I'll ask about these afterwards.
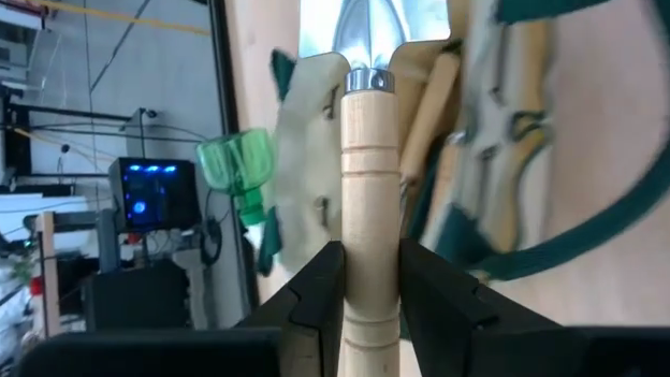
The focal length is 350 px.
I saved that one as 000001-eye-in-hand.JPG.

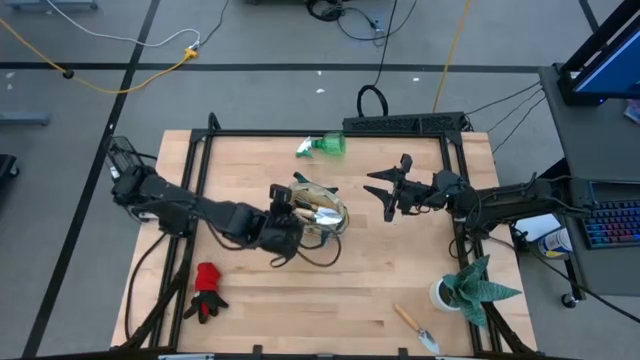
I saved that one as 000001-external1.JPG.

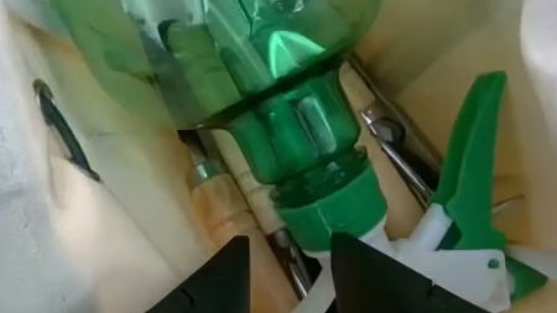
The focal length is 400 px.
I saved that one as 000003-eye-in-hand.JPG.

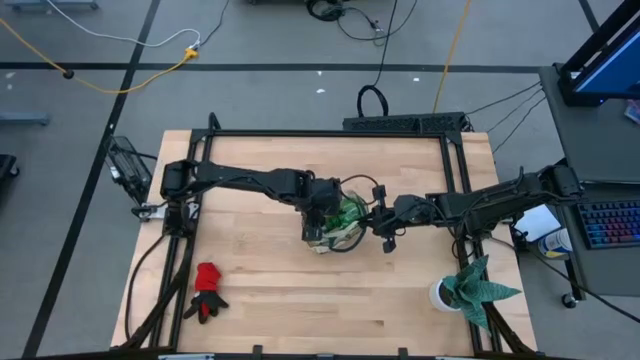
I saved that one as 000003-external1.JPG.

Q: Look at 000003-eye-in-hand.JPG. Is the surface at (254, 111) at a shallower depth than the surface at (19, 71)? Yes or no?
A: no
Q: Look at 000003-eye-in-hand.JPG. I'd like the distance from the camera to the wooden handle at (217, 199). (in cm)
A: 11.3cm
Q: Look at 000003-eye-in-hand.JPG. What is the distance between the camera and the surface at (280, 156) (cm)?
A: 10.2cm
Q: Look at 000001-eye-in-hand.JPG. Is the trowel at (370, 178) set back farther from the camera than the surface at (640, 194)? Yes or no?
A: no
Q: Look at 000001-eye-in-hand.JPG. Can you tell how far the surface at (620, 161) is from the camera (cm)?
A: 20.9cm
